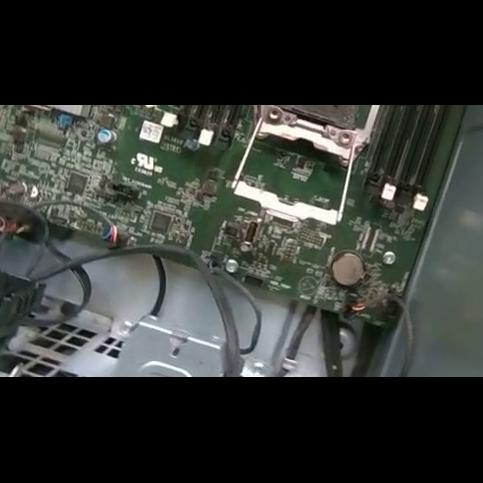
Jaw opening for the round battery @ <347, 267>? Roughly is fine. 0.02 m.
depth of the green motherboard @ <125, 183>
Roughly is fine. 0.29 m.
